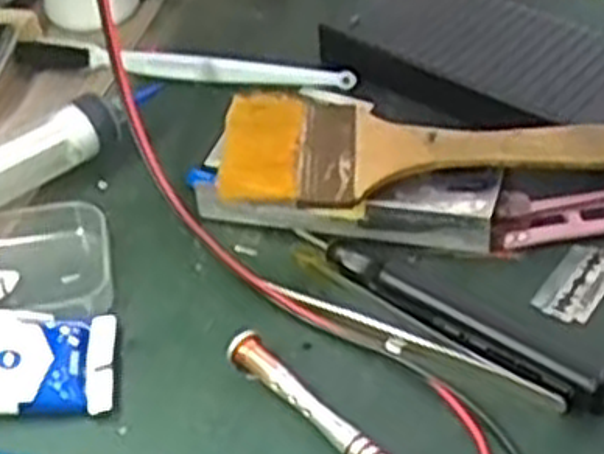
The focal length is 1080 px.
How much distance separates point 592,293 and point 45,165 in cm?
23.5

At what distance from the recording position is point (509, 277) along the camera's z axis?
418 mm

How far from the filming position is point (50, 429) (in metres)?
0.377

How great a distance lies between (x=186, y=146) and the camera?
0.511 m

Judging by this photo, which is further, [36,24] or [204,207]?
[36,24]

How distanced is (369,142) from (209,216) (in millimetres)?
76

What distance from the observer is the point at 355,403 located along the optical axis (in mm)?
377

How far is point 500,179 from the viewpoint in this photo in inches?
17.04

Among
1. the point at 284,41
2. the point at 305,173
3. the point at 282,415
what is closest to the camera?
the point at 282,415

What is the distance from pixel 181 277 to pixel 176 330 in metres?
0.028

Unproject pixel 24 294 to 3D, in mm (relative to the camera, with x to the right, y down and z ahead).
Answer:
(-109, 27, 434)

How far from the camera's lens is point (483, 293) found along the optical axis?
0.404 meters

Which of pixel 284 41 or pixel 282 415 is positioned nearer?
pixel 282 415

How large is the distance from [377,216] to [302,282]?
0.041m

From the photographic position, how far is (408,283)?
0.405 metres

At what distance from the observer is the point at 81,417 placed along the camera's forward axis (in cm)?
38.1

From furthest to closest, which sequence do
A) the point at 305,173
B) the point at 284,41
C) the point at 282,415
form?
the point at 284,41 → the point at 305,173 → the point at 282,415

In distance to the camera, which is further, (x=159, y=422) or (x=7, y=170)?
(x=7, y=170)

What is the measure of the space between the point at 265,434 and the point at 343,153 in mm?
126

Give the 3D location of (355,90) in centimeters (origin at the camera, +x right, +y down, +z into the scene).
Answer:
(2.7, -6.7, 53.6)

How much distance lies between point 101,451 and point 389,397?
0.331 feet

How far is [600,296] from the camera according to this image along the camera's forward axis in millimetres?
408

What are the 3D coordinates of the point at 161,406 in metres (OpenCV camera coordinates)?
(-0.050, 0.064, 0.388)
